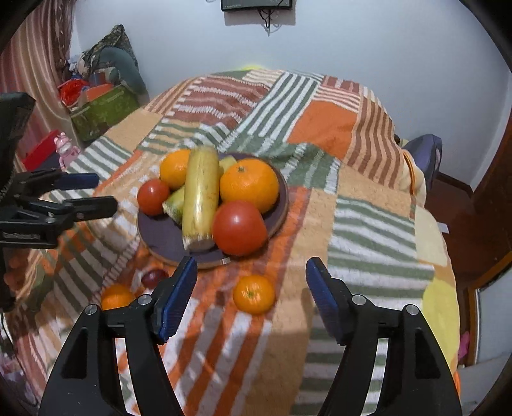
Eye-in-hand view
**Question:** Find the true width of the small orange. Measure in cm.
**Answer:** Probably around 3.5 cm.

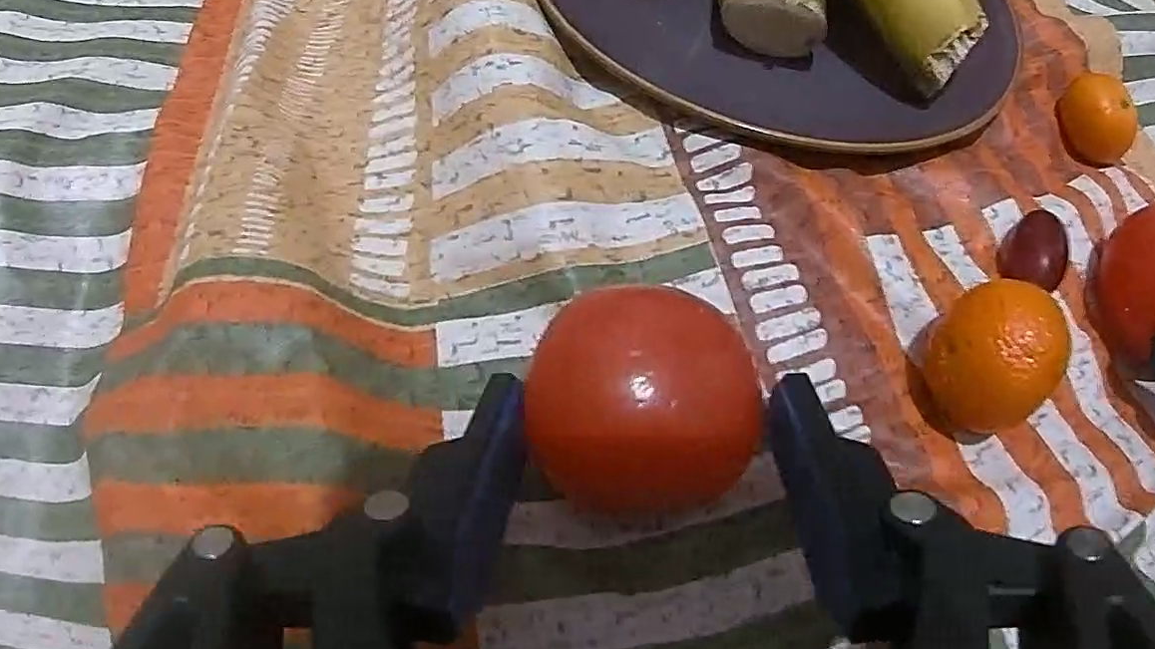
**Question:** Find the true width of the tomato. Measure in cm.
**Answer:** Probably around 4.3 cm.

